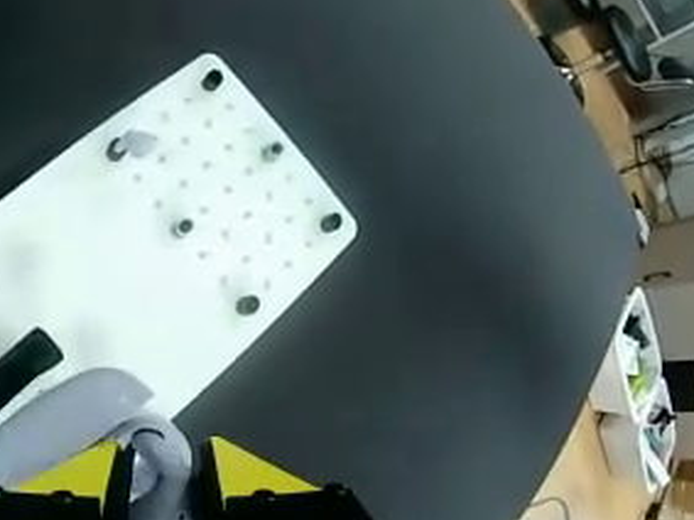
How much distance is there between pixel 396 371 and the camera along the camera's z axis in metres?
0.370

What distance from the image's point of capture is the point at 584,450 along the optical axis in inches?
68.85

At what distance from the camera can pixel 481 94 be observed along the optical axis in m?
0.469

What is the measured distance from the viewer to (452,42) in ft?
1.513

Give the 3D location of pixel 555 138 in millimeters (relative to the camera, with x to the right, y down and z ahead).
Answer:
(237, -127, 530)

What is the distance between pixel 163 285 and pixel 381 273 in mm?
158

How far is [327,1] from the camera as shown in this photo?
1.273ft

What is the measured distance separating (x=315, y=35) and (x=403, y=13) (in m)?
0.109

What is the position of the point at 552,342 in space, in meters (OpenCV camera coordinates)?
(0.207, 0.077, 0.478)

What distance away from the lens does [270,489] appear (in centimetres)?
8.9

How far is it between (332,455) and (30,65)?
32.1 cm

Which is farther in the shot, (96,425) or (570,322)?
(570,322)

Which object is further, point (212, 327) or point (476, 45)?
point (476, 45)

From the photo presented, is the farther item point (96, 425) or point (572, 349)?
point (572, 349)

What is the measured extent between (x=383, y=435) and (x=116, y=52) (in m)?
0.318

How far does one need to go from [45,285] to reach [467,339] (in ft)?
1.027

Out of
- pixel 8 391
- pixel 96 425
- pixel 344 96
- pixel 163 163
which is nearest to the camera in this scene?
pixel 96 425

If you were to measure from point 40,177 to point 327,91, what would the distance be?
0.213 meters

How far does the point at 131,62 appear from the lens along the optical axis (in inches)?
11.61

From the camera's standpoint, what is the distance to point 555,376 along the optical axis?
1.563 feet

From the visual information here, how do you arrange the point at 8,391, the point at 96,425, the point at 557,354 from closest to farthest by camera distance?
the point at 96,425 < the point at 8,391 < the point at 557,354

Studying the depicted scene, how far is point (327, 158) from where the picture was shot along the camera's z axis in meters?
0.361

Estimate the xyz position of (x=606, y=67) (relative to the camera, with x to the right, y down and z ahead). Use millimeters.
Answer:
(1320, -873, 2157)
